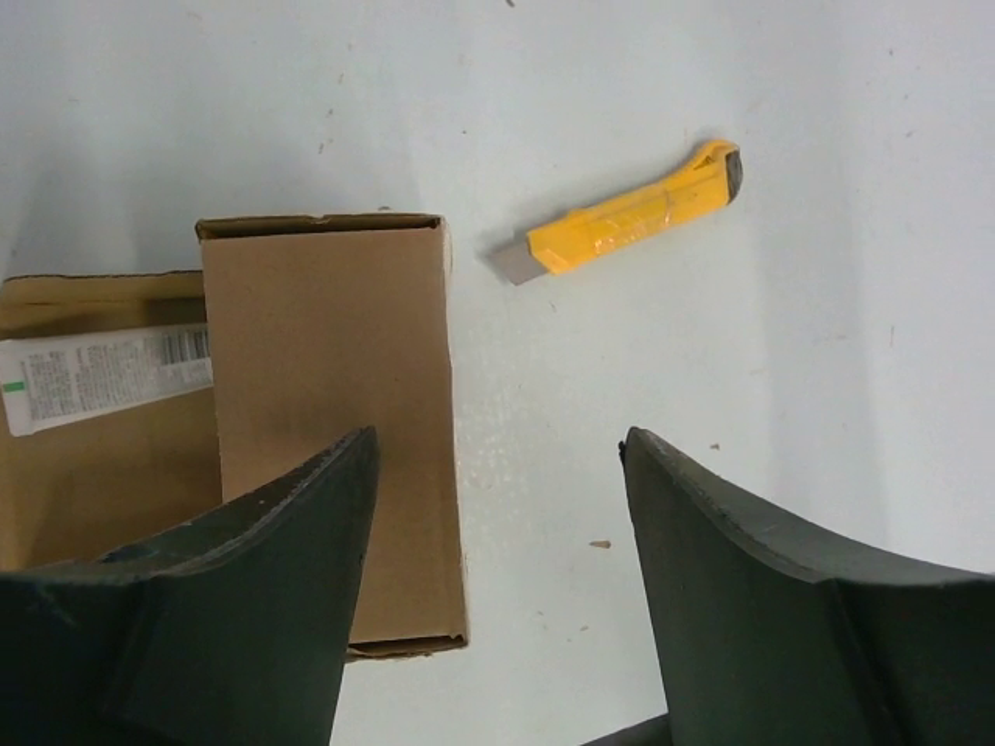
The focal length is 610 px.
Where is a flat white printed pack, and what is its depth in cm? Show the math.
Pixel: (101, 378)
Opposite edges: (102, 333), (109, 411)
Apparent span = √((109 − 102)² + (411 − 333)²) = 78 px
Physical span ≈ 2.8 cm
Distance = focal length × physical span ÷ apparent span = 610 × 2.8 ÷ 78 = 21.9 cm
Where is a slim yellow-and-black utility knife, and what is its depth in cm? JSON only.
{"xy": [622, 229], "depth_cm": 27.9}
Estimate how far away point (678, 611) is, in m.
0.105
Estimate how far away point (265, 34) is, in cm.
24.0
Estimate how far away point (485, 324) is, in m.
0.271
